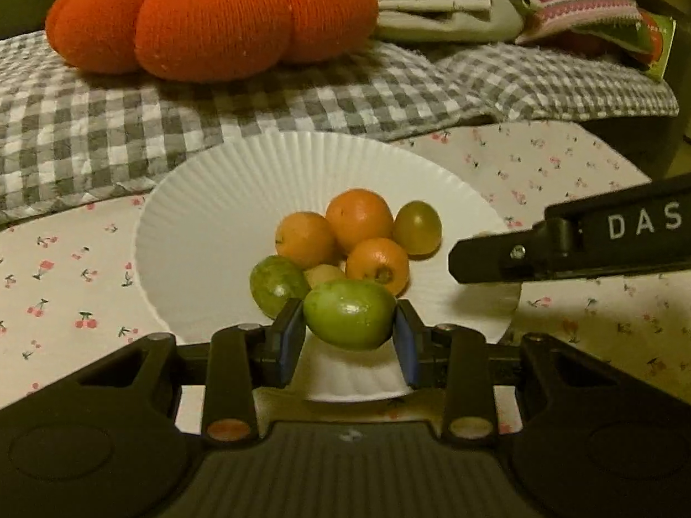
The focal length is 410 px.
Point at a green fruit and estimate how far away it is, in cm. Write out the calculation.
Location: (347, 313)
Edge pixels: (348, 349), (350, 279)
Size in pixels = √((350 − 348)² + (349 − 279)²) = 70 px
Real size ≈ 2.5 cm
Distance = focal length × real size / size in pixels = 410 × 2.5 / 70 = 14.6 cm
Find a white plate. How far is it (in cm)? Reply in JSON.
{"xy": [209, 220], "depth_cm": 23.7}
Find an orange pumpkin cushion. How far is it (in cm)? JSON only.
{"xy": [221, 18], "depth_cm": 28.0}
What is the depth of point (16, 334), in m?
0.180
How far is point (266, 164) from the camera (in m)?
0.284
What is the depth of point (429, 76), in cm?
43.6
